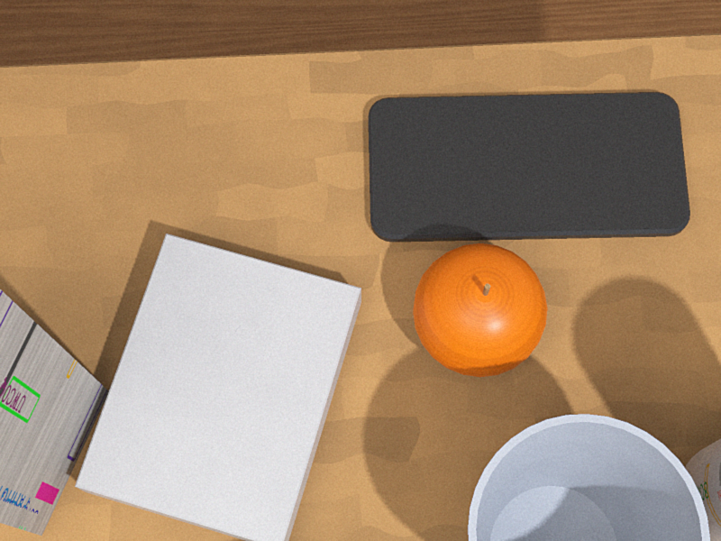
Q1. Tell me which of pixel (152, 56) and the phone at (526, 167) sits nearer to the lens.
A1. The phone at (526, 167).

Q2. Tell me which of pixel (697, 248) and pixel (719, 518) sits nearer to the lens.
A2. Pixel (719, 518).

Q3. Camera distance of the box at (222, 391)? A rough figure will do.
A3. Roughly 53cm.

